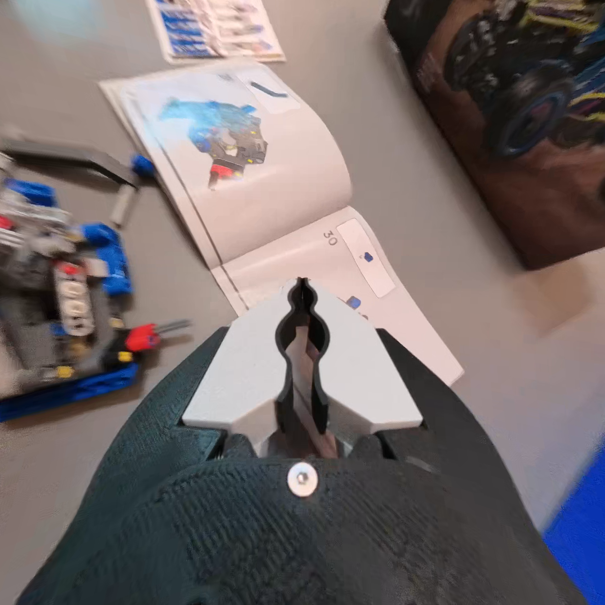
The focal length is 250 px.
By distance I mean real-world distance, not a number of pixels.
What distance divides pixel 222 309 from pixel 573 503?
0.239m

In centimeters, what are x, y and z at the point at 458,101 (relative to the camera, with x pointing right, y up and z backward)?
(11.8, 15.3, -19.3)

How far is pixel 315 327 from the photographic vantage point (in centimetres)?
10.4

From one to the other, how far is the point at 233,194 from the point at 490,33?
0.640 ft

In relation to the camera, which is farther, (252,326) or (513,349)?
(513,349)

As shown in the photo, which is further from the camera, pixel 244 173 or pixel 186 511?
pixel 244 173

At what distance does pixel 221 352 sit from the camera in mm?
84

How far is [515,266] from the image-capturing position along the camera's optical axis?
0.198 m

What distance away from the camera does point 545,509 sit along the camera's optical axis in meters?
0.154

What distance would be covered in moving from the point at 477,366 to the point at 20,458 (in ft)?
0.808

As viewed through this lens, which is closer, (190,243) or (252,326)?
(252,326)

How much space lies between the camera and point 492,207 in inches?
7.98

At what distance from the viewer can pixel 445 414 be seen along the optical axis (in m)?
0.066

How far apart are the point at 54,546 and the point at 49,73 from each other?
246 millimetres

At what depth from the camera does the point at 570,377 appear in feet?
0.600

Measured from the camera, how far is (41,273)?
3.74 inches

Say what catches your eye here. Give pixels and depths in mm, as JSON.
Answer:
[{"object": "instruction booklet", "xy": [294, 183], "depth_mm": 155}]

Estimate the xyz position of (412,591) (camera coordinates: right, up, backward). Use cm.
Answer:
(1.6, -4.3, -3.8)
